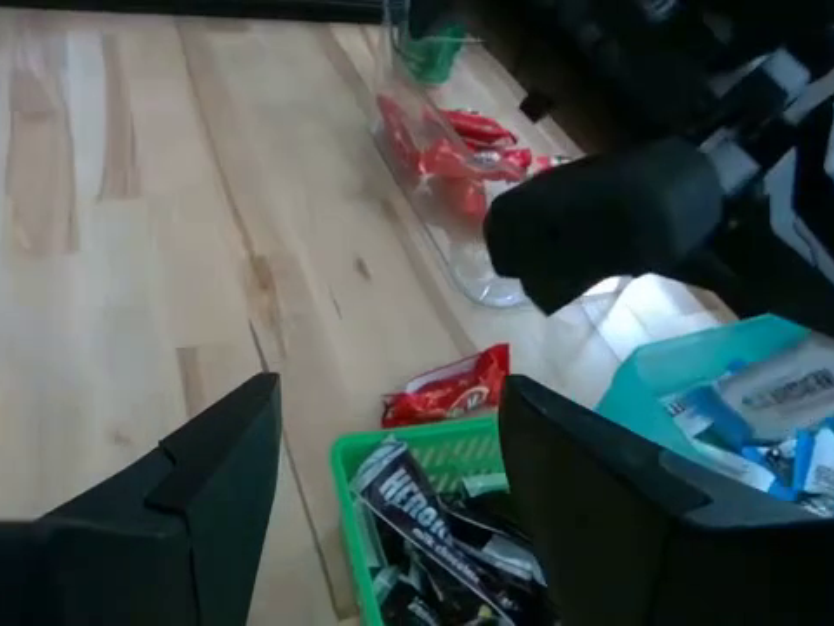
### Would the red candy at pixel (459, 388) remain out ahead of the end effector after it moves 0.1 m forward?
Yes.

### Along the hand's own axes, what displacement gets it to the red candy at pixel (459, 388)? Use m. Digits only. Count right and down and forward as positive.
[+0.048, +0.092, +0.178]

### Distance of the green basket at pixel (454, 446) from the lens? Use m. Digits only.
0.252

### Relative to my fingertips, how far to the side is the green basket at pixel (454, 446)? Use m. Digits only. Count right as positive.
+0.035

